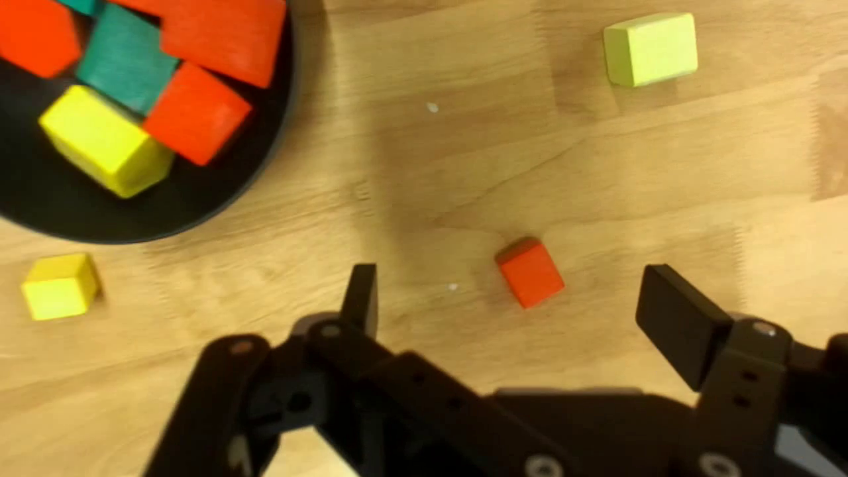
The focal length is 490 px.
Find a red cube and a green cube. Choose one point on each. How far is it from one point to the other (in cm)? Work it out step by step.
Red cube: pixel (199, 113), depth ≈ 22.6 cm
Green cube: pixel (128, 68), depth ≈ 22.5 cm
Difference across the image ≈ 3.8 cm
Depth difference = 22.6 - 22.5 = 0.1 cm
Distance = sqrt(difference across the image^2 + depth difference^2) = sqrt(3.8^2 + 0.1^2) = 3.8 cm
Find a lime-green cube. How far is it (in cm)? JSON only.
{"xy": [649, 42], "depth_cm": 24.1}
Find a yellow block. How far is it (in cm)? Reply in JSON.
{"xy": [98, 138], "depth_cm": 22.0}
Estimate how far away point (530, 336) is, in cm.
30.9
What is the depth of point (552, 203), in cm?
28.8
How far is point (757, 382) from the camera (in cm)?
9.0
